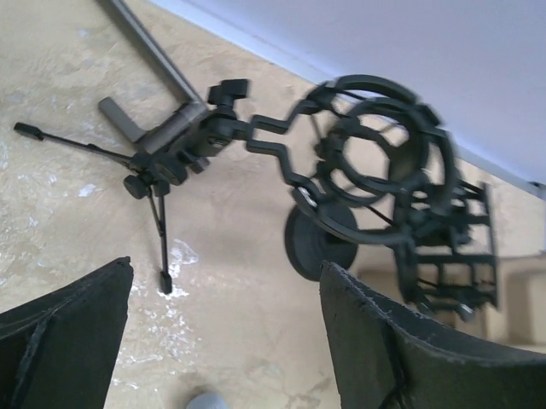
Estimate the camera's range to the surface at (144, 309). No need to be exact. Tell me briefly.
It's 34 cm away.
Tell me how far into the scene the surface at (273, 235) sits, measured from the camera. No need to be exact. Tell me briefly.
I'd estimate 43 cm.
Is it the surface at (396, 48) or the surface at (214, 337) that's closer to the camera? Tell me briefly.
Going with the surface at (214, 337).
